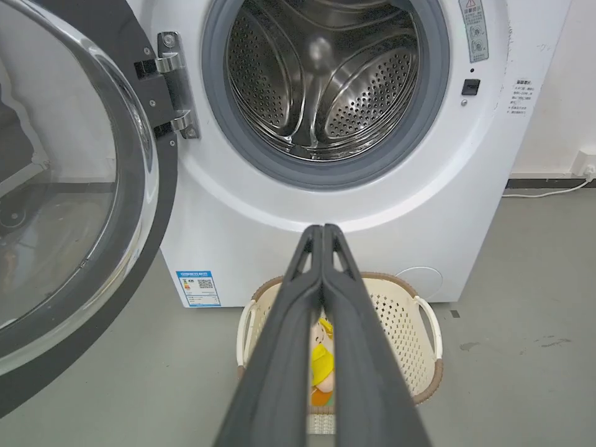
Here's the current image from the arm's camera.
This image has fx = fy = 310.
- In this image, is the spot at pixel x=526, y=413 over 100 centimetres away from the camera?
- No
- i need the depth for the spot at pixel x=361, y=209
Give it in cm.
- ~52.7 centimetres
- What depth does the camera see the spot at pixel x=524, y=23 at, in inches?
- ~13.1 inches
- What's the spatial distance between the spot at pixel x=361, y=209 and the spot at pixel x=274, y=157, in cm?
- ~17.5 centimetres
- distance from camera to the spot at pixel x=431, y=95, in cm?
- ~41.2 centimetres
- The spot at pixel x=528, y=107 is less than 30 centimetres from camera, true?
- No
